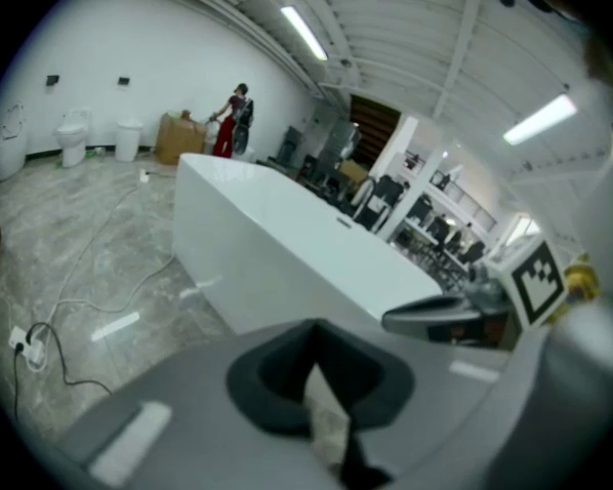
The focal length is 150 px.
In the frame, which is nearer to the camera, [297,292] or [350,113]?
[297,292]

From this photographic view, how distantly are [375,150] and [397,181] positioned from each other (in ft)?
4.93

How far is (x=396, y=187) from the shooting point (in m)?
2.60

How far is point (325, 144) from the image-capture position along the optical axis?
10.276ft

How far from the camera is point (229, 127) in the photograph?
184.2 centimetres

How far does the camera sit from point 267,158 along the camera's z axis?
12.568 feet

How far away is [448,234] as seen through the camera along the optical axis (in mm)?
2690

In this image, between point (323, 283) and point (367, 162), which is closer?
point (323, 283)

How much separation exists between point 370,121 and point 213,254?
14.408 ft

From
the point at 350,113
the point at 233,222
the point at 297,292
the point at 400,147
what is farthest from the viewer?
the point at 350,113

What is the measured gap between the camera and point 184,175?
1.727ft

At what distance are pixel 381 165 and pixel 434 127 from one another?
1309 millimetres

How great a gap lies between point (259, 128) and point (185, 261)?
367.5cm

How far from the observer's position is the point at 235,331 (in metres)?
0.63

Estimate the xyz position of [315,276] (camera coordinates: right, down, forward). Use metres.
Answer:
(0.019, 0.070, 0.336)

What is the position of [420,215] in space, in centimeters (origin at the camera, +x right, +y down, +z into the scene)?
(219.3, -56.3, 250.6)

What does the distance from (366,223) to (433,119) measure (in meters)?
2.40

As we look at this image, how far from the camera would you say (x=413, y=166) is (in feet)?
10.29

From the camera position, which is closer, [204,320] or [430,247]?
[204,320]

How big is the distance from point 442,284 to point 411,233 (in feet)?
5.06

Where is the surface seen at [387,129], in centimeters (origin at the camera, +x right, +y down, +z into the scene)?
(191.5, -276.1, 286.9)

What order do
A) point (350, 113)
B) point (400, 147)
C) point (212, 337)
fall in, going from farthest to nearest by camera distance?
1. point (350, 113)
2. point (400, 147)
3. point (212, 337)

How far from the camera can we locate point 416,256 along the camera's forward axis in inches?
116.77
